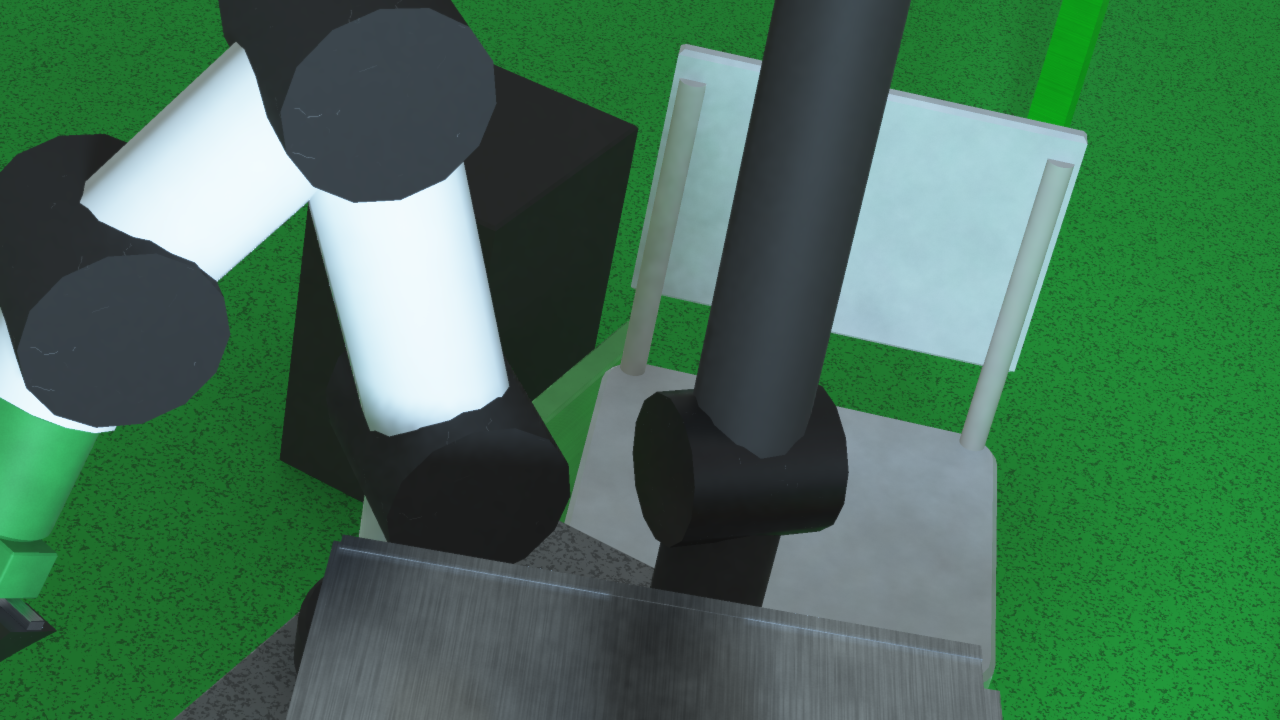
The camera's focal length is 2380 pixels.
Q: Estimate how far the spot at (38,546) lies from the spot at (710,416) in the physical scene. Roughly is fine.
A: approximately 37 centimetres
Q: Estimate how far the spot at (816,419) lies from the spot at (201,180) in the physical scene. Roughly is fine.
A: approximately 37 centimetres
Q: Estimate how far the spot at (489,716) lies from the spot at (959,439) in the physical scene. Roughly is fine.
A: approximately 163 centimetres
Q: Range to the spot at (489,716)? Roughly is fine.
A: approximately 103 centimetres
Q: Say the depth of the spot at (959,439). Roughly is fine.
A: approximately 261 centimetres
